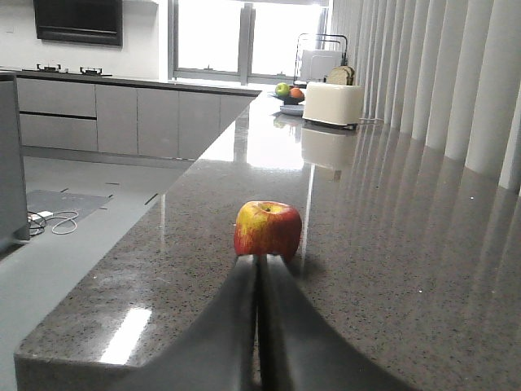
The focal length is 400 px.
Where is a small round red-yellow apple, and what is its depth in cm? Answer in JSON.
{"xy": [268, 231], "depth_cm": 40.2}
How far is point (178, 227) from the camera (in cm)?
51.0
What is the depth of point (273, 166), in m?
0.882
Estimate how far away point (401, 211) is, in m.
0.645
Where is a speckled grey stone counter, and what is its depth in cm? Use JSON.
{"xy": [406, 276], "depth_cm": 43.1}
